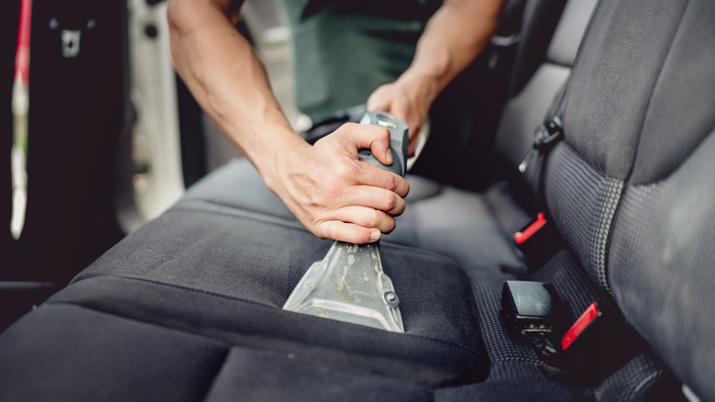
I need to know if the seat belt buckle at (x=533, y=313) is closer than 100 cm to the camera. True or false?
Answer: True.
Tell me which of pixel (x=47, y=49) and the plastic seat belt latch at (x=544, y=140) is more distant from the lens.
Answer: That would be pixel (x=47, y=49).
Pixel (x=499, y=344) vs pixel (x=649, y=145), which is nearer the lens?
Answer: Pretty sure it's pixel (x=649, y=145).
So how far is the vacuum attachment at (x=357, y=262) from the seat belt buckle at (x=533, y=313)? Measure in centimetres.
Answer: Estimated: 14.9 cm.
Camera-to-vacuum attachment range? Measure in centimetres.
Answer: The depth is 50.1 cm.
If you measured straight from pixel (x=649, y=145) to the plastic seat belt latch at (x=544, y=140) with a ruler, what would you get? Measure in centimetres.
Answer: That's roughly 21.8 cm.
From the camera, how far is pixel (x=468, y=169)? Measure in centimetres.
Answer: Approximately 90.8 cm.
